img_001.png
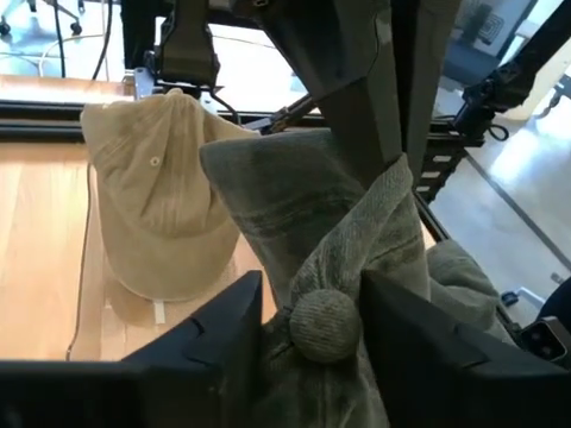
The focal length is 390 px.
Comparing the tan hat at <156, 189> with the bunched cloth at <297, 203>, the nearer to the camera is the bunched cloth.
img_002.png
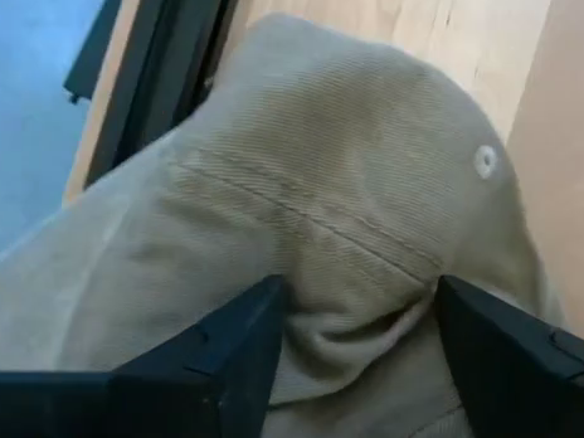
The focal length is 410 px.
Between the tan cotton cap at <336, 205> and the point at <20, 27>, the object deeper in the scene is the point at <20, 27>.
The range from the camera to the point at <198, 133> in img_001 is 35 cm.
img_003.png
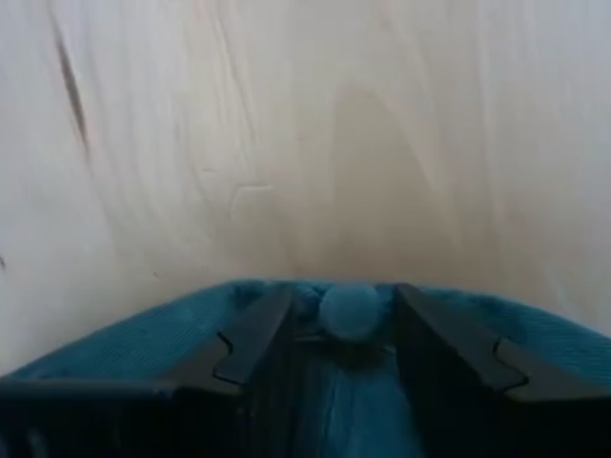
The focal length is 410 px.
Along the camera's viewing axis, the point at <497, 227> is 12 cm out.
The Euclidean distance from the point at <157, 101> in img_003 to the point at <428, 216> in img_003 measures 8 cm.
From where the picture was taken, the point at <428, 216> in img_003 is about 12 cm away.
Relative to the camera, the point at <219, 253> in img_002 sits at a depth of 10 cm.
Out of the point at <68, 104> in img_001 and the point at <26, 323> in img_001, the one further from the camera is the point at <68, 104> in img_001.
